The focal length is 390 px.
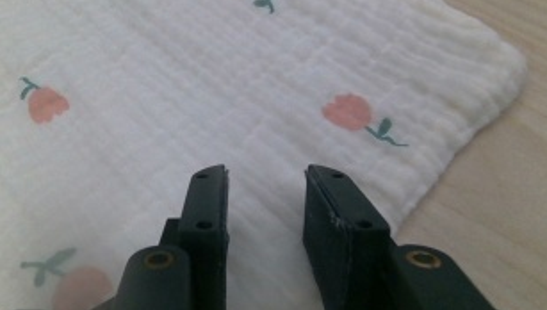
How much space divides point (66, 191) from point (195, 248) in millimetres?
79

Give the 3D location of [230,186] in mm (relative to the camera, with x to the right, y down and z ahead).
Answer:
(-14, 10, 123)

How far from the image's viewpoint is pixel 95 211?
0.12 meters

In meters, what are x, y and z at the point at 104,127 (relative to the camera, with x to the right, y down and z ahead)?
(-0.062, -0.010, 0.137)

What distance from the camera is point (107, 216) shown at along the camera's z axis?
12.0 centimetres

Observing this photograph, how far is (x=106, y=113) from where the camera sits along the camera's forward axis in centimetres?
14.0

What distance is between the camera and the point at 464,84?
0.448ft

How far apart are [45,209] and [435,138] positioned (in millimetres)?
130

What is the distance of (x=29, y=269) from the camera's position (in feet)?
0.37

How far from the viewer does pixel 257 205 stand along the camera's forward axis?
0.12m

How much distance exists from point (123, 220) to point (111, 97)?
51mm

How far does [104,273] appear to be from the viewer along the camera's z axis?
0.10 m

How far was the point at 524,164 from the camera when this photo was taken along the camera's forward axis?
12.2cm

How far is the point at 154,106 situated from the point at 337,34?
0.07m

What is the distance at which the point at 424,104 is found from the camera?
0.439 feet

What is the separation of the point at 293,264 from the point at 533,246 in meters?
0.06

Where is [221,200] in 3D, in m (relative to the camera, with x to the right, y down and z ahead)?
(-0.011, 0.010, 0.082)

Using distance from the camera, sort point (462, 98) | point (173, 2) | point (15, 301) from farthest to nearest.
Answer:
point (173, 2) > point (462, 98) > point (15, 301)

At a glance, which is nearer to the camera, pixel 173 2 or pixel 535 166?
pixel 535 166

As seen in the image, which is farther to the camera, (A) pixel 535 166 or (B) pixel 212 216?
(A) pixel 535 166

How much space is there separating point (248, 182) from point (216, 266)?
54 mm

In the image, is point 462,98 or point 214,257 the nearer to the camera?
point 214,257

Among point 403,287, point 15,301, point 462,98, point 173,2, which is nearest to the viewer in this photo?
point 403,287
